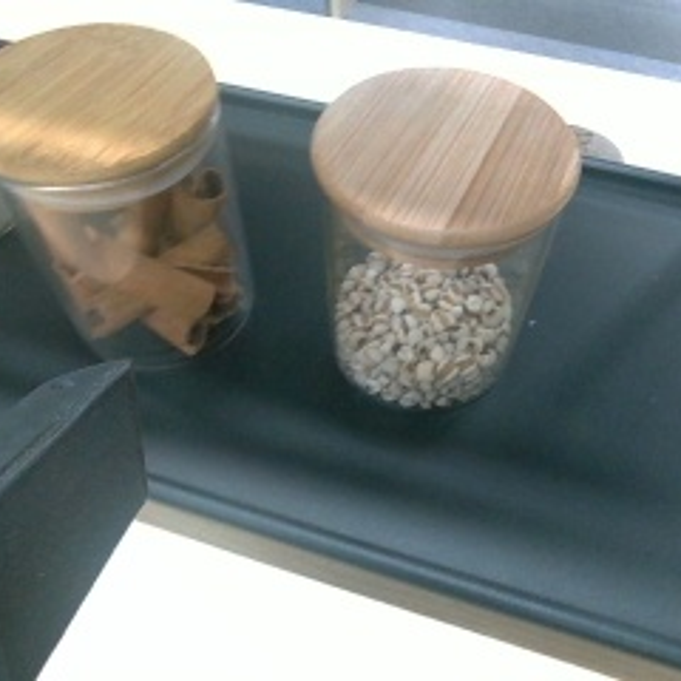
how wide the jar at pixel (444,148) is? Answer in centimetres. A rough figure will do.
about 6 centimetres
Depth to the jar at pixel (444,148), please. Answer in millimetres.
about 155 millimetres
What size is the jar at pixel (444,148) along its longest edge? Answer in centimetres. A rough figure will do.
about 10 centimetres
